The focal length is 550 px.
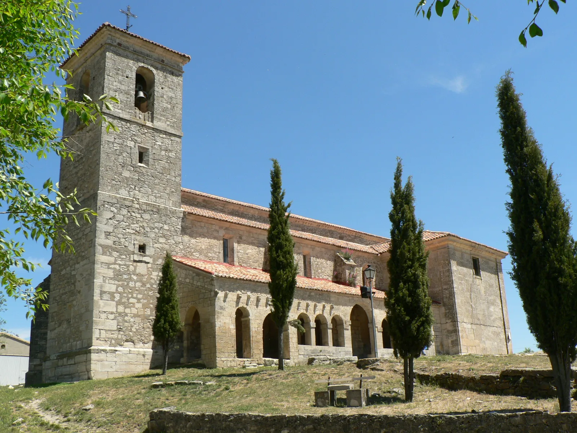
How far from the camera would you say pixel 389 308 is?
15.2 meters

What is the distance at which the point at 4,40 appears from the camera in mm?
8727

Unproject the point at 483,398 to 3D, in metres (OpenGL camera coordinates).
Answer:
(4.79, -4.48, -13.52)

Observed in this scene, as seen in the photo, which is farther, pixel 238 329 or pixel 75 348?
pixel 238 329

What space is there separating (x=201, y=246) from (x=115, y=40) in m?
9.82

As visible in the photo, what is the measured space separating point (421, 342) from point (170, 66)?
58.8 feet

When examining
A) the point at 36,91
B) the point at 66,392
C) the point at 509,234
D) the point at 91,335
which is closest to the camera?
the point at 36,91

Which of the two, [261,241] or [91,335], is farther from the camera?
[261,241]

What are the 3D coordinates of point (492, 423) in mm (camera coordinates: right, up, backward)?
(3050, -3099, -8234)

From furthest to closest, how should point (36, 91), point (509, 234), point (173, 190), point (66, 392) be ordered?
point (173, 190)
point (66, 392)
point (509, 234)
point (36, 91)

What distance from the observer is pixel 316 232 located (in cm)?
3144

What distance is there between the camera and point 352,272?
28688 mm

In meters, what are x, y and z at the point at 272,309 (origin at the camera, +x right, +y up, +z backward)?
(-0.65, -3.76, -22.27)

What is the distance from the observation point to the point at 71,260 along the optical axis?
22.5m

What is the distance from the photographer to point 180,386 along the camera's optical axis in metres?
16.4

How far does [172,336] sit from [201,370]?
1.57 meters

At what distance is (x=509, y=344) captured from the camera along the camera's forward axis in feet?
100.0

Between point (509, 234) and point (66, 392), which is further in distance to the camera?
point (66, 392)

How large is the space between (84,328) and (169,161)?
8.16 m

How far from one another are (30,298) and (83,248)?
13481 mm

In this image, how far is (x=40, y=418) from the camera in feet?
47.1

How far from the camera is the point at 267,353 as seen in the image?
1004 inches

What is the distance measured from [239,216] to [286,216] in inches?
280
